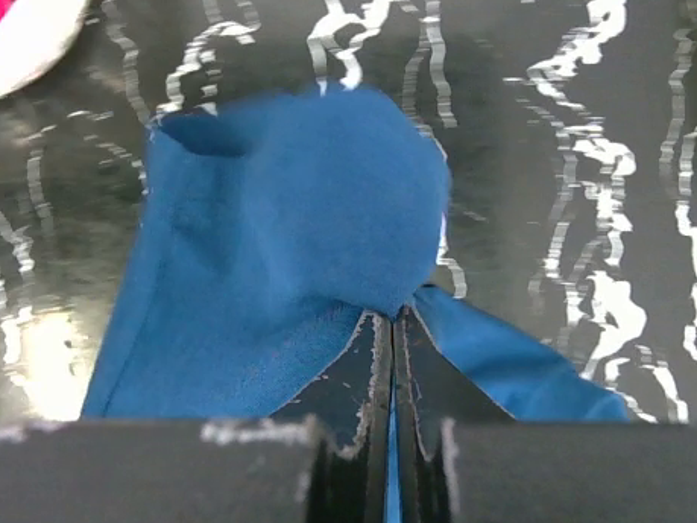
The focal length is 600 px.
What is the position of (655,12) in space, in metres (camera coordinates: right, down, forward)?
(0.152, -0.123, 0.277)

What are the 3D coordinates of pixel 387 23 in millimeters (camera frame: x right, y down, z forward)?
(18, -106, 260)

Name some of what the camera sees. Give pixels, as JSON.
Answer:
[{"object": "blue cloth", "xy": [287, 221]}]

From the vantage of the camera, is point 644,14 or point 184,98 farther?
point 644,14

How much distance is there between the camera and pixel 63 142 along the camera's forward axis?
24.7 centimetres

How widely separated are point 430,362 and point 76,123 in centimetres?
20.4

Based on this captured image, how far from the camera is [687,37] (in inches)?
11.06

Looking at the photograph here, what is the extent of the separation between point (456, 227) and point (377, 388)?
19.0 centimetres

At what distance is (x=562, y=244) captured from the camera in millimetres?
282

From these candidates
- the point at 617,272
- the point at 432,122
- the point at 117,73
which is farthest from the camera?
the point at 617,272

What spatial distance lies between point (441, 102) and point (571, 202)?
0.081m

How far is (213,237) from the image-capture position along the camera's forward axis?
0.792ft

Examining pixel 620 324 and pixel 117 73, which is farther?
pixel 620 324

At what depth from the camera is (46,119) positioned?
0.805ft

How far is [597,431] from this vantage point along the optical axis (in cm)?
3.3

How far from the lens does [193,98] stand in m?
0.252

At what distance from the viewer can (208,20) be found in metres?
0.250

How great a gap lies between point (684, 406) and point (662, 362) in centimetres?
2.8
